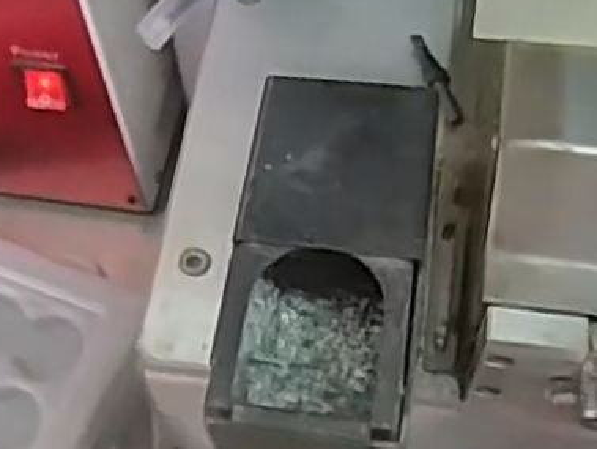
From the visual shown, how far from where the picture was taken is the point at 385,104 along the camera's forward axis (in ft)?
1.02

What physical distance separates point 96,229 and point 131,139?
56 millimetres

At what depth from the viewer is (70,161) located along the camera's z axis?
51.3 centimetres

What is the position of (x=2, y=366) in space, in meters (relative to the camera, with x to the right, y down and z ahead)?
(-0.130, 0.062, 0.444)

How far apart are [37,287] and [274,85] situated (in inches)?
7.61

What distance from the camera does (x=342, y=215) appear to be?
291mm

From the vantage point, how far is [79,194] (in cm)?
54.3

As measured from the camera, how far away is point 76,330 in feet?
1.46

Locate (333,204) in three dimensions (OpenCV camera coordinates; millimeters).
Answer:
(10, -6, 293)

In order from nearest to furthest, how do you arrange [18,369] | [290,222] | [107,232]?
[290,222]
[18,369]
[107,232]

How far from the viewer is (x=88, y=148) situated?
0.49 m

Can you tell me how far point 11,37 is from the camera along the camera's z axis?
1.406 feet

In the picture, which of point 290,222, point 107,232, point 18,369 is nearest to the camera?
point 290,222

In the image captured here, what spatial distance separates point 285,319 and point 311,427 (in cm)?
7.2

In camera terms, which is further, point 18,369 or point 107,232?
point 107,232

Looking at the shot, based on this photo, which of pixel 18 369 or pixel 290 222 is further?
pixel 18 369

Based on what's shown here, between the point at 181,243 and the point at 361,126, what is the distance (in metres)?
0.09

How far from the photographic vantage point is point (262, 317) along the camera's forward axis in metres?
0.31

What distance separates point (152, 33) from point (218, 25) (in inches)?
1.09

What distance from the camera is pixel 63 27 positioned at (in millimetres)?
417

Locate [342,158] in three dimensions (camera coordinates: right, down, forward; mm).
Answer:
(13, -20, 301)
